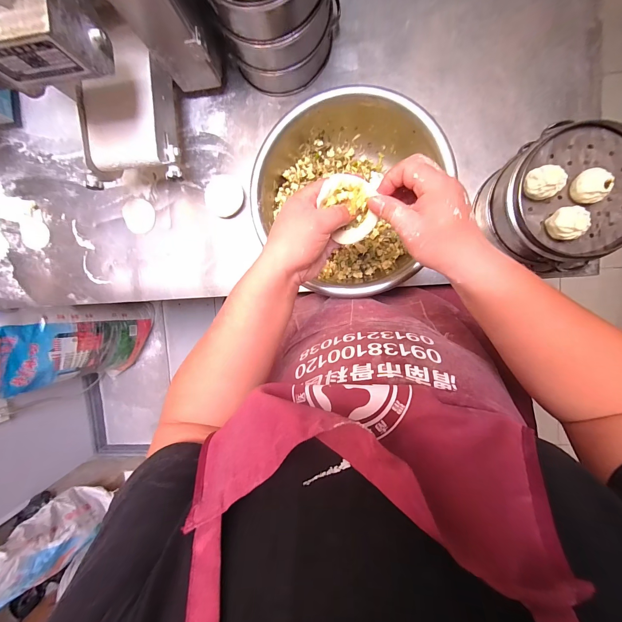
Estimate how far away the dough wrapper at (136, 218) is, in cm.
61.7
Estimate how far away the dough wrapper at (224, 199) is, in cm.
58.4
